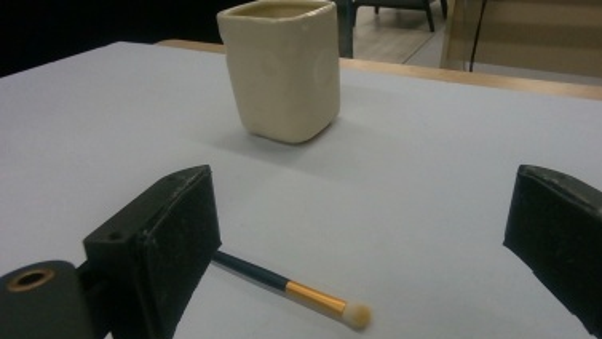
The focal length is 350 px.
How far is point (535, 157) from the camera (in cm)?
28.7
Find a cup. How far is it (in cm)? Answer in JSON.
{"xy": [278, 32], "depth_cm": 25.6}
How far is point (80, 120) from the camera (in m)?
0.39
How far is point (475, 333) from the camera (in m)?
0.17
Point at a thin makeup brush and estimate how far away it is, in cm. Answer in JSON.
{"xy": [353, 314], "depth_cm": 17.7}
